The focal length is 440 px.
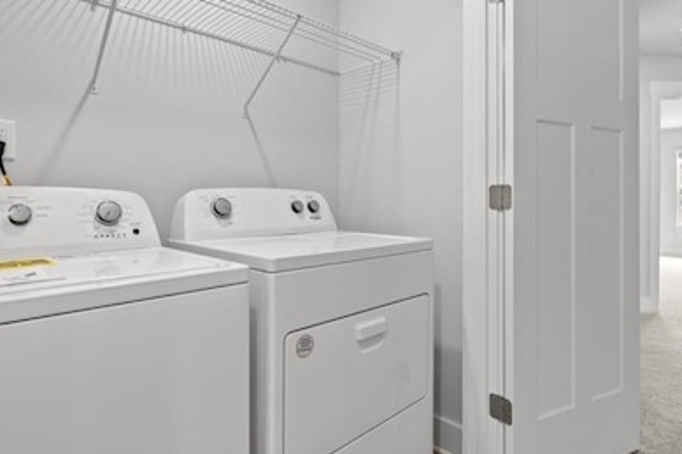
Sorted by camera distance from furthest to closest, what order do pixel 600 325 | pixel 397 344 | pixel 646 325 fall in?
pixel 646 325 > pixel 600 325 > pixel 397 344

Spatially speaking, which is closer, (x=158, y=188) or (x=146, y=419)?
(x=146, y=419)

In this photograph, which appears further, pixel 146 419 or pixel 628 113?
pixel 628 113

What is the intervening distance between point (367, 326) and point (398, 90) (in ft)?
3.73

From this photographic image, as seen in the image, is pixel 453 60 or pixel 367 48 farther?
pixel 367 48

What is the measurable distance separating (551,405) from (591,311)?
373 mm

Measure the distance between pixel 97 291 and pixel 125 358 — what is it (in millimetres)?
137

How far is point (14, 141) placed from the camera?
1307 mm

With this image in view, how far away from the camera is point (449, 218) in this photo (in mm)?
1793

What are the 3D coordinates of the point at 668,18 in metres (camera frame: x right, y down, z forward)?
(2.44, -1.55, 3.23)

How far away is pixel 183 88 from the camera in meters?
1.67

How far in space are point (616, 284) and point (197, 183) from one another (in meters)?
1.65

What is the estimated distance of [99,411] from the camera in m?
0.80

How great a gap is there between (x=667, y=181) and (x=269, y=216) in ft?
29.1

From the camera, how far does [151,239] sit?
1367 millimetres

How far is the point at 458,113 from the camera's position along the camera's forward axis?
5.71ft

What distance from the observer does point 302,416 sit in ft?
3.71

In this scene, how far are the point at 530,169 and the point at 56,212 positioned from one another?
142 cm

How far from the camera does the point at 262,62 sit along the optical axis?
190 centimetres

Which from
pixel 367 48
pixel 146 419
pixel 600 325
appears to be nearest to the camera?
pixel 146 419

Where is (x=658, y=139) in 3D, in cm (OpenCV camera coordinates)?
(301, -83, 416)

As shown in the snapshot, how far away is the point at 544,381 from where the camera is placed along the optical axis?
150 centimetres

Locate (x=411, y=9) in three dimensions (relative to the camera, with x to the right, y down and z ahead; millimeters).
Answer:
(307, -951, 1906)
